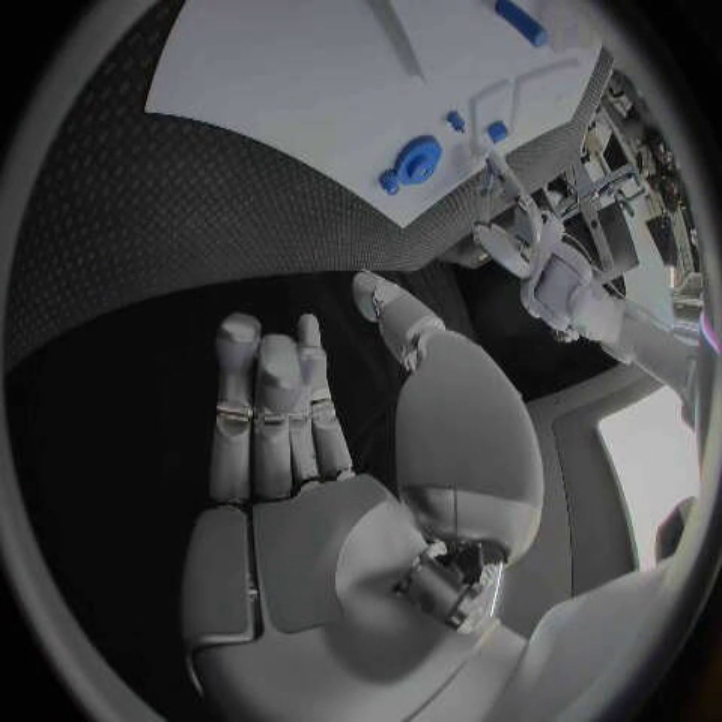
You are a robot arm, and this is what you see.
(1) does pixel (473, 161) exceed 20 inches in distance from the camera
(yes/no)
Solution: no
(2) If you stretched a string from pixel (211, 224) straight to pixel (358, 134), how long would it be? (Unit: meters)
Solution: Roughly 0.154 meters in a straight line.
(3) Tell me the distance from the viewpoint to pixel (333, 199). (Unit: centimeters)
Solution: Somewhere near 21.3 centimeters.
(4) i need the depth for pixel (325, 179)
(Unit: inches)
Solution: 7.1 inches from the camera.
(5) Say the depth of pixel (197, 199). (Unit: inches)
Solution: It's about 4.6 inches away.
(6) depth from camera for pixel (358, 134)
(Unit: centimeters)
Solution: Roughly 13.8 centimeters from the viewpoint.
